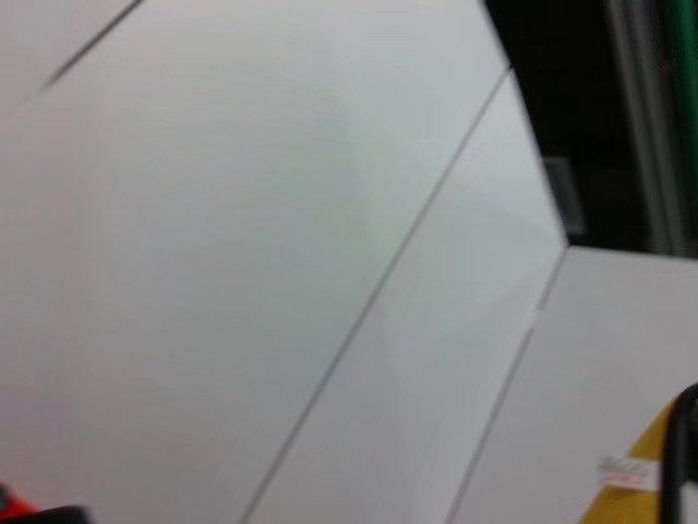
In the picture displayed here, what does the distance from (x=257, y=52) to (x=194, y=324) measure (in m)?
0.265

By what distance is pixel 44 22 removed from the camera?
50.0 cm

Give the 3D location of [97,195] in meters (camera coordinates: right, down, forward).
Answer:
(-0.199, -0.057, 0.543)

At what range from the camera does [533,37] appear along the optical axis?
8.010 feet

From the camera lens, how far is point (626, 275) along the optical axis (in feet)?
3.643

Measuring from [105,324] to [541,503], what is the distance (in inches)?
25.10

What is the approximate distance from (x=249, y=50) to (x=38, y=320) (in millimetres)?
307

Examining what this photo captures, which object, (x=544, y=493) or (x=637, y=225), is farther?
(x=637, y=225)

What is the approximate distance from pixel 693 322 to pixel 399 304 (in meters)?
0.496

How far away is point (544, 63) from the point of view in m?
2.492

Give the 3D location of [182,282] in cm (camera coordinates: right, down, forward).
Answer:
(-14.2, 1.4, 59.3)

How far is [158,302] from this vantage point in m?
0.581

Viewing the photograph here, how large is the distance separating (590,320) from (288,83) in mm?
665

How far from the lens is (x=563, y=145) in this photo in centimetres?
270.4

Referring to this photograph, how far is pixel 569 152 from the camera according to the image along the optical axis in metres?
2.712

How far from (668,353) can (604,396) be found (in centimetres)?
11.8

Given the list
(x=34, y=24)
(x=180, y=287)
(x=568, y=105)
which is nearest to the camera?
(x=34, y=24)

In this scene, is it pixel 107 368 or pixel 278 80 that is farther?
pixel 278 80

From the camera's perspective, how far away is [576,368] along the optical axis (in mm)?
1022

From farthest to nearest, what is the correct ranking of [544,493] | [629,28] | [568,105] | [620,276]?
[568,105], [629,28], [620,276], [544,493]

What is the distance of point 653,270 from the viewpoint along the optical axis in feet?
3.605

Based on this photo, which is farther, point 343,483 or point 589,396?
point 589,396

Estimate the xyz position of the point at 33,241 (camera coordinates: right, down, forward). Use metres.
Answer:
(-0.237, -0.019, 0.514)
